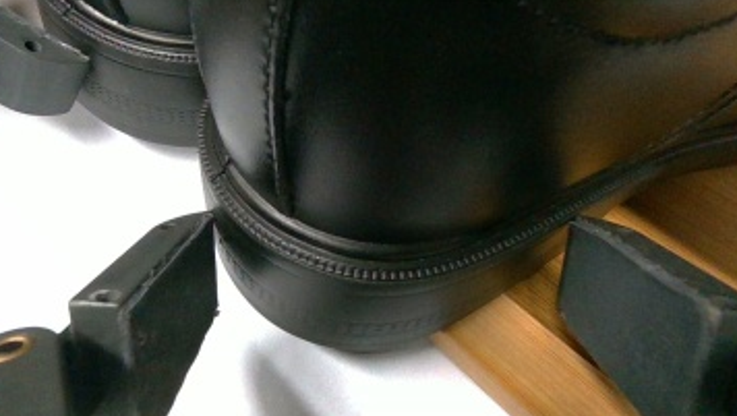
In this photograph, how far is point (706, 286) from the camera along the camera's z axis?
2.66 inches

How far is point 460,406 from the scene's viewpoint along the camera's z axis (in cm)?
11.1

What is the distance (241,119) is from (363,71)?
3.0cm

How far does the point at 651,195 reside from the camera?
147 mm

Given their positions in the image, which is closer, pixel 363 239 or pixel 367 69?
pixel 367 69

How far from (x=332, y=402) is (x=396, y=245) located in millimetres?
45

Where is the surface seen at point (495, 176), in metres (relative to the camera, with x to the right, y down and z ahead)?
(0.023, -0.006, 0.082)

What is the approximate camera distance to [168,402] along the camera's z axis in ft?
0.235

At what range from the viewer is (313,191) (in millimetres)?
86

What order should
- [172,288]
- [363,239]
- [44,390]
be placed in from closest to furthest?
1. [44,390]
2. [172,288]
3. [363,239]

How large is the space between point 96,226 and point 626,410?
0.495 feet

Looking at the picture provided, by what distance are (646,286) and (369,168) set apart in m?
0.048

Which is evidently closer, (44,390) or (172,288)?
(44,390)

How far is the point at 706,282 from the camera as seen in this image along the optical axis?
0.068 metres

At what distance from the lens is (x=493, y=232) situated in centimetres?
8.2

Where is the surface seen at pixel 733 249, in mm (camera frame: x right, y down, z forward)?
(107, 12, 138)

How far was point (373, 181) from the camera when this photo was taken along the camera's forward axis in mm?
79

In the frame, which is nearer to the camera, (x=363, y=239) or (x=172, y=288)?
(x=172, y=288)

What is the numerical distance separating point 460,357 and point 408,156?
0.203 ft

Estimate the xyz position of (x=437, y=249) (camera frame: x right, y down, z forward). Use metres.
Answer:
(0.013, 0.008, 0.087)

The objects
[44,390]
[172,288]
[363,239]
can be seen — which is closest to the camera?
[44,390]

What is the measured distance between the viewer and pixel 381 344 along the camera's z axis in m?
0.107

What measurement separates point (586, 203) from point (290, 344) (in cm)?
7.7
